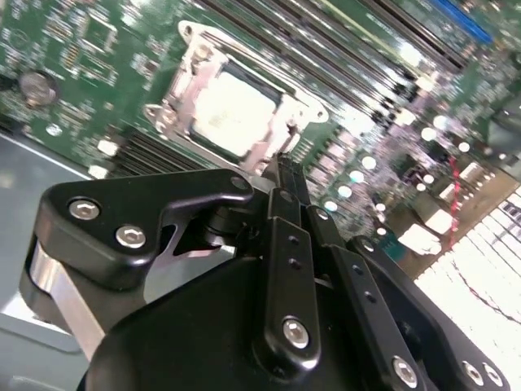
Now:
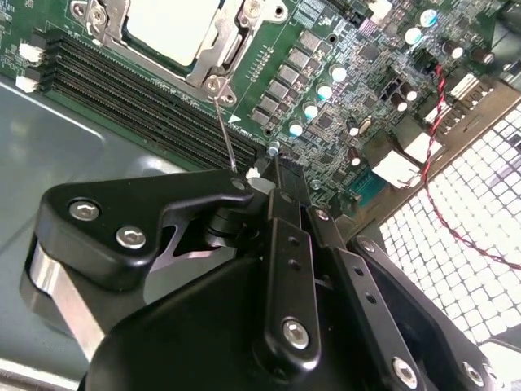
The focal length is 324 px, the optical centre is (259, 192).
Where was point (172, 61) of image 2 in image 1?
[228, 152]
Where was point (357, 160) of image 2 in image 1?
[383, 230]
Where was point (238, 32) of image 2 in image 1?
[288, 131]
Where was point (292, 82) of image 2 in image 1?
[328, 168]
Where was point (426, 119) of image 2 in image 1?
[439, 195]
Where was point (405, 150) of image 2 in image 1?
[426, 223]
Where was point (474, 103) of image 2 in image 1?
[479, 184]
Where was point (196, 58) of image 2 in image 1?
[250, 150]
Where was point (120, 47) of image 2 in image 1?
[184, 141]
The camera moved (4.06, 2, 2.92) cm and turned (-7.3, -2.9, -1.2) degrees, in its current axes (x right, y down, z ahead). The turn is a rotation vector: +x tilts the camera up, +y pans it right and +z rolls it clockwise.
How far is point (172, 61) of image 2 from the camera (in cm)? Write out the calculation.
Match in image 1: (228, 152)
Lens distortion: small
With the camera's turn undone = (228, 152) rotated by (7.3, 2.9, 1.2) degrees = (245, 109)
Shift in x = 245 - 172 = 73 px
Pixels from centre = 245 - 259 = -14 px
Depth = (focal length * move right - pixels from centre * move ahead) / shift = (324 * 4.06 - (-14) * 2.92) / 73 = (1315.44 - (-40.88)) / 73 = 1356.32 / 73 = 18.6 cm
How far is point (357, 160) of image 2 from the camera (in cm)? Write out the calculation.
Match in image 1: (383, 230)
Lens distortion: small
With the camera's turn undone = (383, 230) rotated by (7.3, 2.9, 1.2) degrees = (401, 192)
Shift in x = 401 - 357 = 44 px
Pixels from centre = 401 - 259 = 142 px
Depth = (focal length * move right - pixels from centre * move ahead) / shift = (324 * 4.06 - 142 * 2.92) / 44 = (1315.44 - 414.64) / 44 = 900.8 / 44 = 20.5 cm
